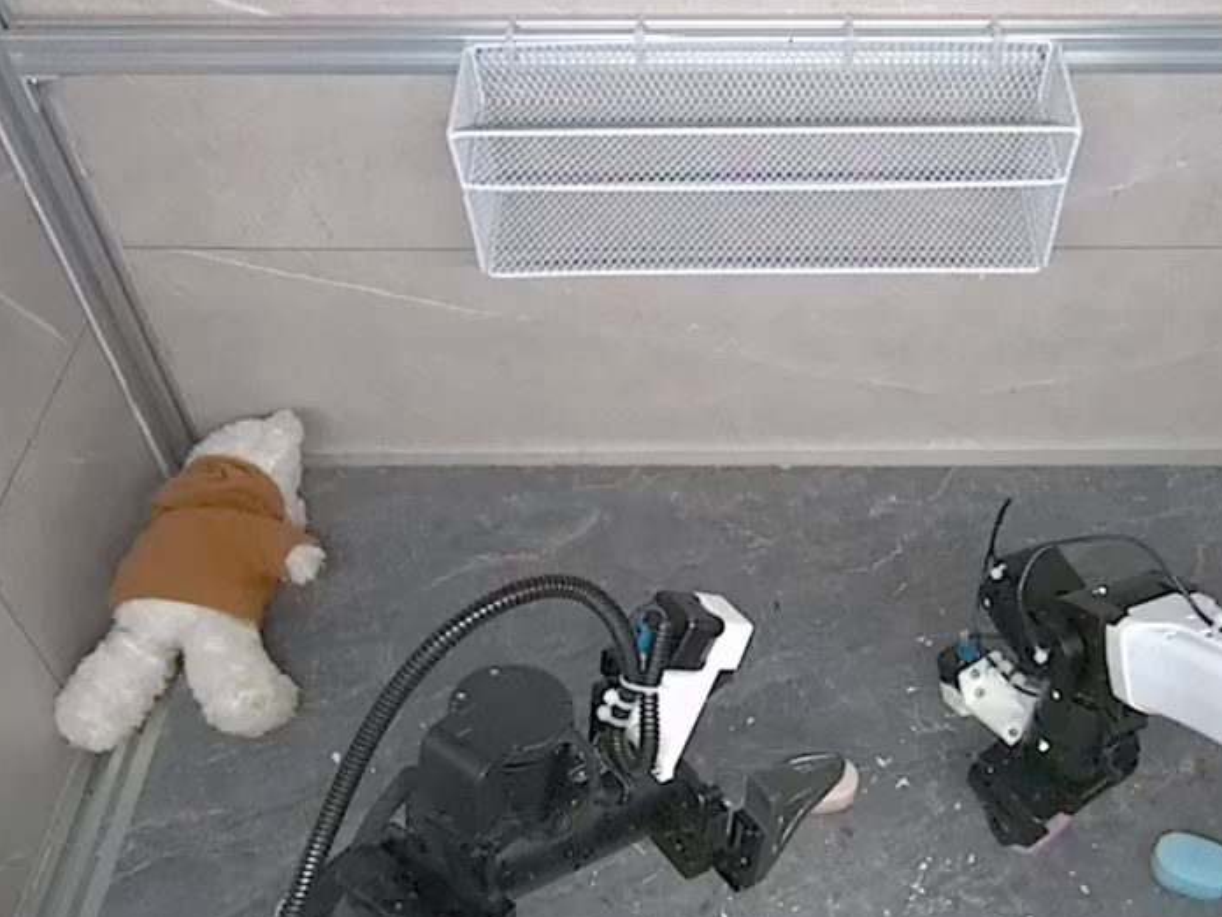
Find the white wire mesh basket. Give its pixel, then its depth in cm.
(996, 123), 94.1 cm
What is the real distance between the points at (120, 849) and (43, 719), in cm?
13.8
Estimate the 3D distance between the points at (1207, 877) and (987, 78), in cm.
60.7
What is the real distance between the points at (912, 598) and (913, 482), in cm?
14.5
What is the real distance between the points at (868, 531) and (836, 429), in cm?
12.2
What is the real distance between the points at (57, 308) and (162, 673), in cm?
31.8
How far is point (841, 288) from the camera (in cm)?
111.7
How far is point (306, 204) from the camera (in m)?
1.055
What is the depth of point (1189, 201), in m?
1.056
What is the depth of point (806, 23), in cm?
92.2
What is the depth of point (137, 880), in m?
0.965
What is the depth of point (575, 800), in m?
0.633
